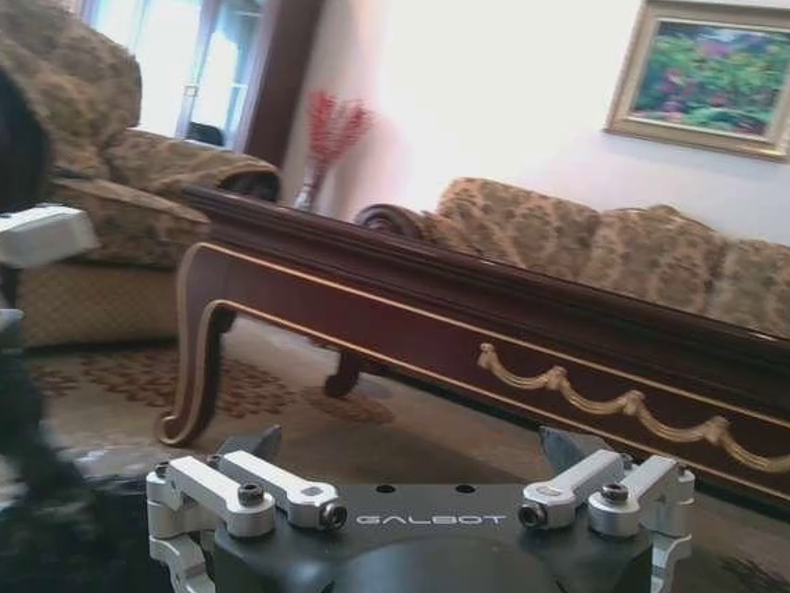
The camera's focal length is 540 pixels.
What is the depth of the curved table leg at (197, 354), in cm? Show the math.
Actual size: about 38.6 cm
Opposite edges: (184, 444), (213, 250)
Apparent size = sqrt((213 - 184)^2 + (444 - 250)^2) = 196 px
Distance = focal length * actual size / apparent size = 540 * 38.6 / 196 = 106.3 cm
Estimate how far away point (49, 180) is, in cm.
115.5
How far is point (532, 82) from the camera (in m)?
2.83
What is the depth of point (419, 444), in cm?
148.5
